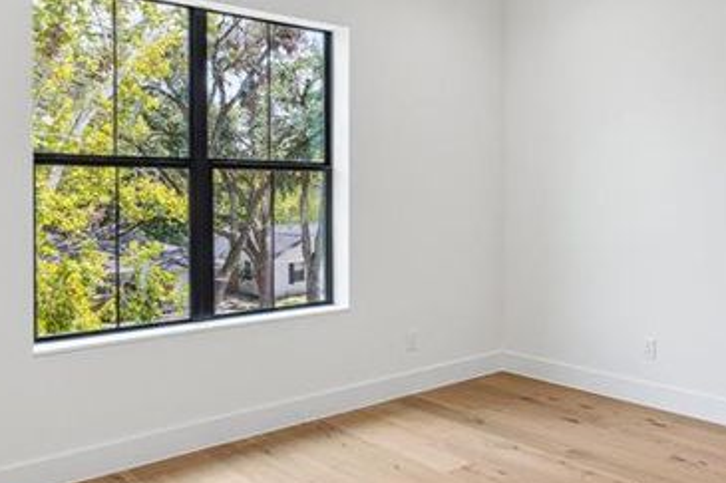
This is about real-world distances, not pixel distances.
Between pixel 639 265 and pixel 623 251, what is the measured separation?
0.14 m

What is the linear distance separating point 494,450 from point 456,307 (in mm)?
1372

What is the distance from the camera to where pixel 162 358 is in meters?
3.58

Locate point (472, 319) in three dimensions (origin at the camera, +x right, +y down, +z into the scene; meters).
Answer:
(0.76, 0.52, 4.97)

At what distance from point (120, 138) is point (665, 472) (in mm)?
2947

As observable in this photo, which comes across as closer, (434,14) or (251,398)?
(251,398)

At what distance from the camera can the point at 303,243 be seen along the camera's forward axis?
4.26m

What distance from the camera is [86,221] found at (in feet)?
11.5

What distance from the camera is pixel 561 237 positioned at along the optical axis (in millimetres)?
4731

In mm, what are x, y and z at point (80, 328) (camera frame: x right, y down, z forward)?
(-1266, 391, 3518)

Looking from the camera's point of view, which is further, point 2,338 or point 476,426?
point 476,426

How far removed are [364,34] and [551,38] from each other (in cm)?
132

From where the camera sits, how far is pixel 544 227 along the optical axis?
485 cm

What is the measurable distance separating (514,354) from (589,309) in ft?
2.37

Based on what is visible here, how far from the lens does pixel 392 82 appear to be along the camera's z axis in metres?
4.42

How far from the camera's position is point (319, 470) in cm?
341

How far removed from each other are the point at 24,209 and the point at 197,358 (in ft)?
3.47

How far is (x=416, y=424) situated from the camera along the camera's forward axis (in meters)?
4.04

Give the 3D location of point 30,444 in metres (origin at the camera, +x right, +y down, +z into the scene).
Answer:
(-1.36, 0.83, 3.24)

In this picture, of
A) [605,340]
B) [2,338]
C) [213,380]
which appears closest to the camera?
[2,338]

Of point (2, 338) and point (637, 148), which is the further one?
point (637, 148)

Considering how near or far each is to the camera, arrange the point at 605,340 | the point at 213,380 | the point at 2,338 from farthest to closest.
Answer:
the point at 605,340 → the point at 213,380 → the point at 2,338

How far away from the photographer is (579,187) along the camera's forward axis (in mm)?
4609
